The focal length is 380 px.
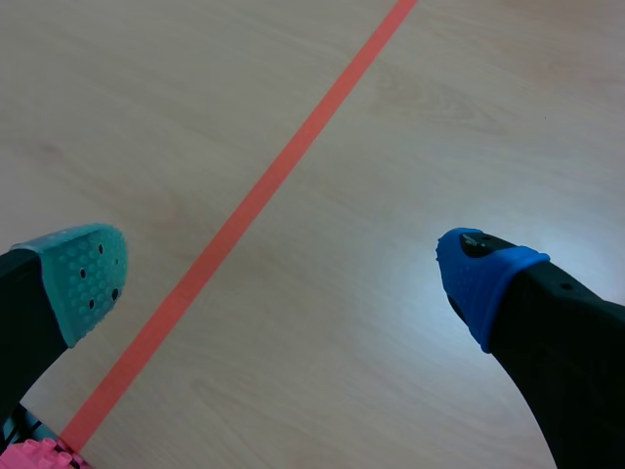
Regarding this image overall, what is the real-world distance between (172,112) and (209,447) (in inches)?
12.20

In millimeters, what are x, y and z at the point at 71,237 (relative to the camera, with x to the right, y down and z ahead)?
(-60, 1, 92)

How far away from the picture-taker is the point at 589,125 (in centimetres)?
36.4

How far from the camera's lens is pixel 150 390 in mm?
279

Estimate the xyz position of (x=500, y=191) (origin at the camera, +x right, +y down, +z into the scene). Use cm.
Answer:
(16.2, -3.6, 33.8)

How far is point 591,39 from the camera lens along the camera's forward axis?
0.409 metres

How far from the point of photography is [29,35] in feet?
1.480

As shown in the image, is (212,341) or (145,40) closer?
(212,341)

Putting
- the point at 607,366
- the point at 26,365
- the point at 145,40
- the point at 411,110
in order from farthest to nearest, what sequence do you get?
the point at 145,40
the point at 411,110
the point at 26,365
the point at 607,366

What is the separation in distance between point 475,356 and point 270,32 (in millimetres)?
394

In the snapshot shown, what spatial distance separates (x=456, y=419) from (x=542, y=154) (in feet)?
0.813

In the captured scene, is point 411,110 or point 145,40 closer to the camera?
point 411,110

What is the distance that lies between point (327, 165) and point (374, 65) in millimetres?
136

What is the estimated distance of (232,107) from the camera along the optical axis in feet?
1.276

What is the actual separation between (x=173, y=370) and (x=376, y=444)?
156mm

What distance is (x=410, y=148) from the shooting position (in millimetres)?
360

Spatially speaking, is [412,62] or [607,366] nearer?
[607,366]

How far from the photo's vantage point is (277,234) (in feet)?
1.076

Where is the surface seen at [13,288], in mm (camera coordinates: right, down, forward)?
(-63, 12, 78)

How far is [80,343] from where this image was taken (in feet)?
0.967

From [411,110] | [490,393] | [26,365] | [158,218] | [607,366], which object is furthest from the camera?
[411,110]

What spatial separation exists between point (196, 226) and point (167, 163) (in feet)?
0.253

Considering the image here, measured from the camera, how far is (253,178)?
0.353m
